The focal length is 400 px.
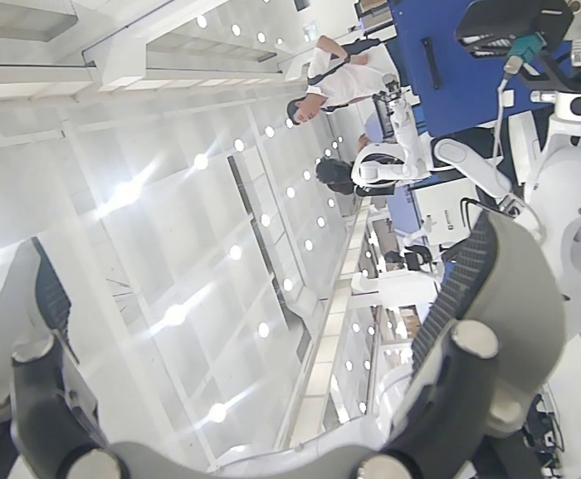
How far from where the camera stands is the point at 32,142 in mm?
3367

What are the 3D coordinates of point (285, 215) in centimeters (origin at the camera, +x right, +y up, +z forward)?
(-8.4, 39.9, 671.1)

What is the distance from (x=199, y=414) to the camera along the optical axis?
14.804 feet

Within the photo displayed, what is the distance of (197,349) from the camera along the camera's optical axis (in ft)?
15.200

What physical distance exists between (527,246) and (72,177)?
4295 millimetres

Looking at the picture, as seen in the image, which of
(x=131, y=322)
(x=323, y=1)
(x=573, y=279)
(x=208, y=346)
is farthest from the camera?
(x=323, y=1)

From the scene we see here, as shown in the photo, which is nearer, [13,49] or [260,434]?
[13,49]

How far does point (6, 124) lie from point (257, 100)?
414.5 cm

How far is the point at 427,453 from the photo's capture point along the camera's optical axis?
71mm

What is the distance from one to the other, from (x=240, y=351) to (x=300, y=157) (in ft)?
11.893

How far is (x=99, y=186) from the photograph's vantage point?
12.919 ft

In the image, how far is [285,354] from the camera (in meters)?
5.939

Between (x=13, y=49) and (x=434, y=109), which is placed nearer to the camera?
(x=434, y=109)

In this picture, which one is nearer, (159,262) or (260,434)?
(159,262)

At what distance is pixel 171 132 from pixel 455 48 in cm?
446.4

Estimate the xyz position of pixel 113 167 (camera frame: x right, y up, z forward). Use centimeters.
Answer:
(-193.9, 79.2, 412.6)

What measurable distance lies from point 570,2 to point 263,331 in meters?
5.584

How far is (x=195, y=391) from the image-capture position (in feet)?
14.796

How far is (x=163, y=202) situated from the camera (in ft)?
15.145

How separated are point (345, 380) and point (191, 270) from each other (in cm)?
273.6

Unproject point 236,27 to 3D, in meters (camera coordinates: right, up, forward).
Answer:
(-0.838, 3.377, 6.120)

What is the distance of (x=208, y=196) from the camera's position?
17.598ft

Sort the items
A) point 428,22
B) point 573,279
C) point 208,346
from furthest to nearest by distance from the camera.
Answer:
point 208,346
point 428,22
point 573,279
